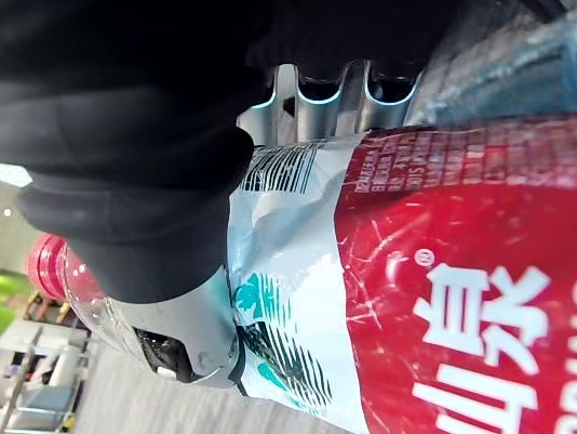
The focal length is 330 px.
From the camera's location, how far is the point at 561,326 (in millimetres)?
52

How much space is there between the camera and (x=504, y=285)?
0.186 feet

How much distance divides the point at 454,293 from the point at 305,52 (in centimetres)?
5.2

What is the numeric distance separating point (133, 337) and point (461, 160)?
95 millimetres

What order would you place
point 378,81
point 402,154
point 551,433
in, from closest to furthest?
1. point 551,433
2. point 402,154
3. point 378,81

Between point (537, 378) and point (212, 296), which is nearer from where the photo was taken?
point (537, 378)

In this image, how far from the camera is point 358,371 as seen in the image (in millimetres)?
69

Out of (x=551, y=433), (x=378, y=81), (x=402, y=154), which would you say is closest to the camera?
(x=551, y=433)

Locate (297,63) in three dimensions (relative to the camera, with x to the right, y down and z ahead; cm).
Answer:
(0.2, -3.0, 6.5)

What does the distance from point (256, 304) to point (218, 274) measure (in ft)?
0.04

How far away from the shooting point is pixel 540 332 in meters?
0.05

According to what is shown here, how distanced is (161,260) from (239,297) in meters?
0.03

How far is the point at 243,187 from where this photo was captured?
8.9 centimetres

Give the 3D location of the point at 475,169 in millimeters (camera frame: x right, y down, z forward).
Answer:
(35, -9, 65)

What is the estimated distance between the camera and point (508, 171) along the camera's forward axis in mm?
62

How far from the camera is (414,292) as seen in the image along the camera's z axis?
2.46 inches

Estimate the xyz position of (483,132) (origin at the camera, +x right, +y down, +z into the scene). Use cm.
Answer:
(3.9, -1.7, 7.0)

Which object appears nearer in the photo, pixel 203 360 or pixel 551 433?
pixel 551 433

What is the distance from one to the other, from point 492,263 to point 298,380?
51 millimetres

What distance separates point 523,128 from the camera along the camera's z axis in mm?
66

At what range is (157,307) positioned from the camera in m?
0.07

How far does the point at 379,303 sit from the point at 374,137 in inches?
1.57
